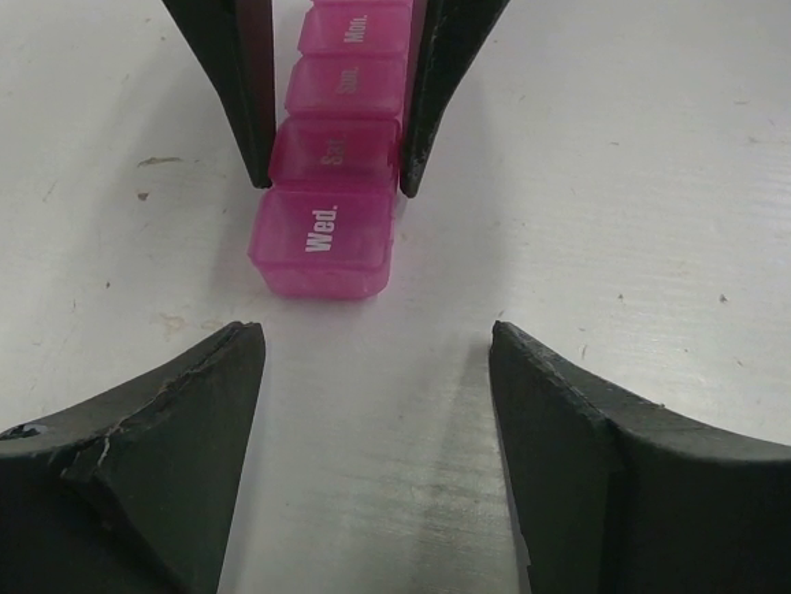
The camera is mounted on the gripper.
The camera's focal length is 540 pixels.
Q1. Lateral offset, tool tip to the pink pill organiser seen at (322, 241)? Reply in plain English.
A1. The side-to-side move that centers the gripper on the pink pill organiser seen at (322, 241) is 1.4 cm left.

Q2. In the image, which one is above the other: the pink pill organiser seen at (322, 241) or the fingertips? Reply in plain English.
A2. In the image, the pink pill organiser seen at (322, 241) is above the fingertips.

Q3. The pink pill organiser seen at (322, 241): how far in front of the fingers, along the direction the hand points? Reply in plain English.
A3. The remaining forward travel before the fingers are even with the pink pill organiser seen at (322, 241) is 1.9 cm.

